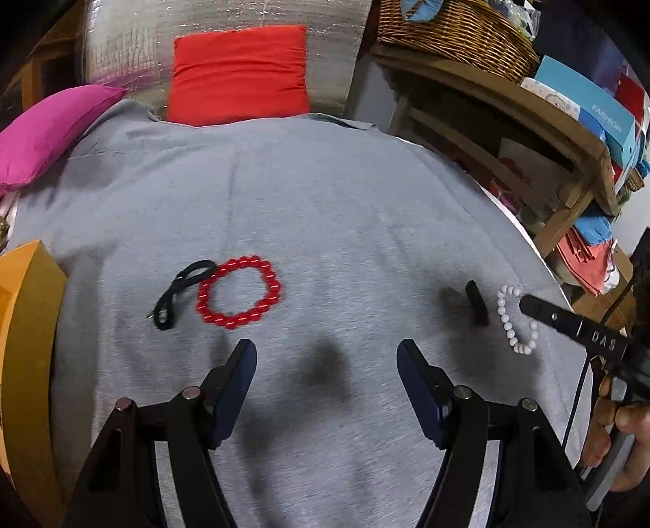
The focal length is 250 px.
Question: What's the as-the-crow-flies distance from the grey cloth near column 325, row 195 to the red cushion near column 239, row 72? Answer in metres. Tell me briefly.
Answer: Around 0.543 meters.

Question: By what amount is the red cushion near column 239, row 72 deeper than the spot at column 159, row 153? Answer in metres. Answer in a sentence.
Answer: It's 0.155 meters deeper.

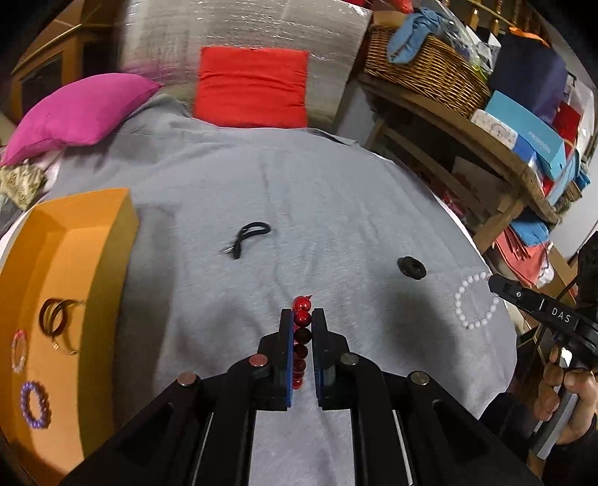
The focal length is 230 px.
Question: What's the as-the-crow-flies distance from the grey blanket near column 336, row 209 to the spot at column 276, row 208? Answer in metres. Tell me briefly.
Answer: Around 0.102 meters.

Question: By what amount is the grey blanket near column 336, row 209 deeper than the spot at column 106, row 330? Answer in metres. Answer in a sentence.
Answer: It's 0.216 meters deeper.

